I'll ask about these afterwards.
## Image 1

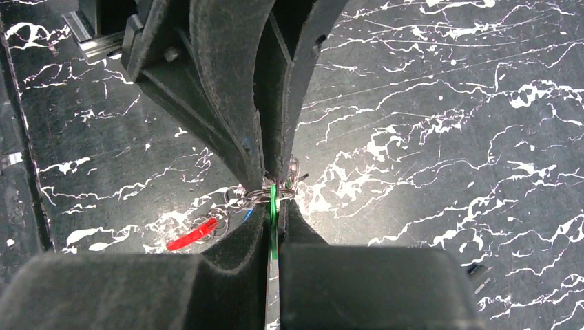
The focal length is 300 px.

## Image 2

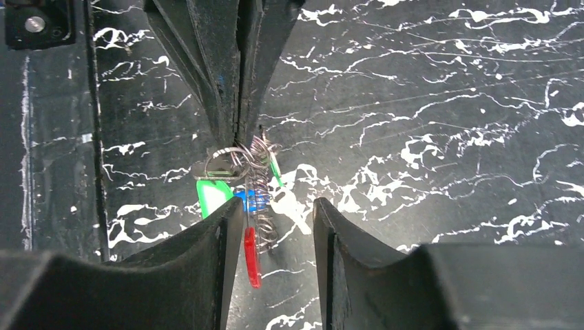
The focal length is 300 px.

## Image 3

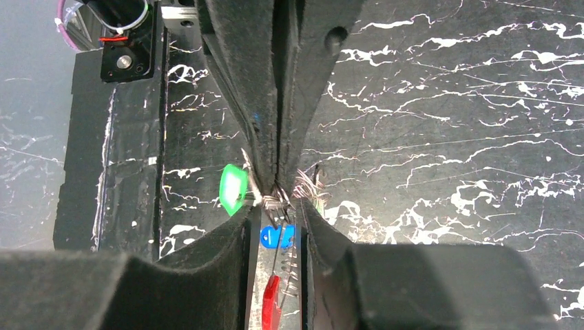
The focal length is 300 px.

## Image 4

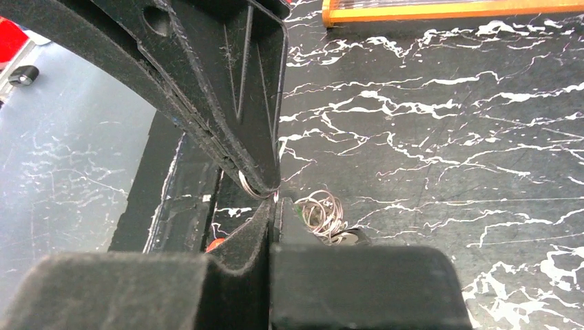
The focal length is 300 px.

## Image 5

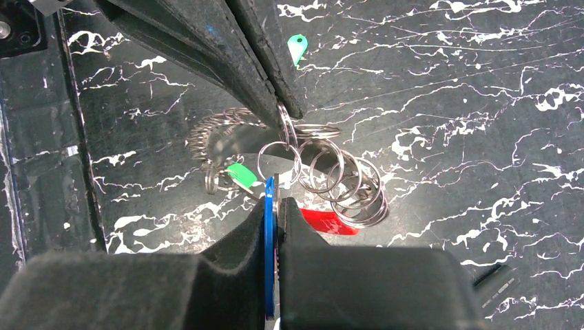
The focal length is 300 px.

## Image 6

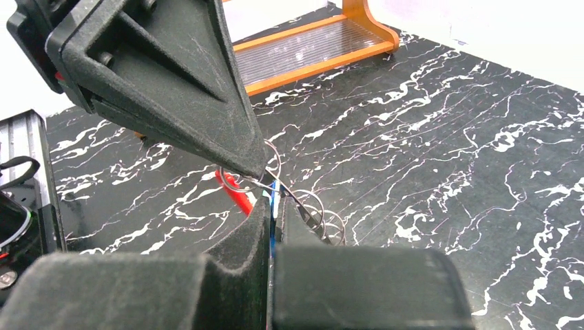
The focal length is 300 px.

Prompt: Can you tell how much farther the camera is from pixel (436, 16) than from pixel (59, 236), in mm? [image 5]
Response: 73

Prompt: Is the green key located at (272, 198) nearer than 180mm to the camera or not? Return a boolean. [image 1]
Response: true

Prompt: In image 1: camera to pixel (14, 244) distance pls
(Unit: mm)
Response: 256

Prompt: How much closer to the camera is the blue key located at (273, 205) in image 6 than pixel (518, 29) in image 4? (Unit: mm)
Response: 250

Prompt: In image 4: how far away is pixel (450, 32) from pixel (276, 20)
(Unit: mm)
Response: 369

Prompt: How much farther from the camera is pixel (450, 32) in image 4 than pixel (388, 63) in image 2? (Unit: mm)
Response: 69

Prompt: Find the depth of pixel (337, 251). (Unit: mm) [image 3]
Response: 80

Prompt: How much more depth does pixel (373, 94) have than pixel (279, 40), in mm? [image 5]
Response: 238

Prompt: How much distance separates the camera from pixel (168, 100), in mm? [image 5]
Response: 313

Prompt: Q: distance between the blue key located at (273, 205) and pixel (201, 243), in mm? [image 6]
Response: 235

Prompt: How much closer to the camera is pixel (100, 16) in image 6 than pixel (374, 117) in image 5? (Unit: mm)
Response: 233

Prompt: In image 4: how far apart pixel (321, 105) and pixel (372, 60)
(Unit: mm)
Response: 101

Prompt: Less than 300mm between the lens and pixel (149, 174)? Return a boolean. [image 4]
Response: false

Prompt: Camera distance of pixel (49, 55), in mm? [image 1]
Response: 280

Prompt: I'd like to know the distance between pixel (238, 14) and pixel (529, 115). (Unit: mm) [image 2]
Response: 360

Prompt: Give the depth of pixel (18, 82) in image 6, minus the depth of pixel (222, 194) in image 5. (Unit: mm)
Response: 225

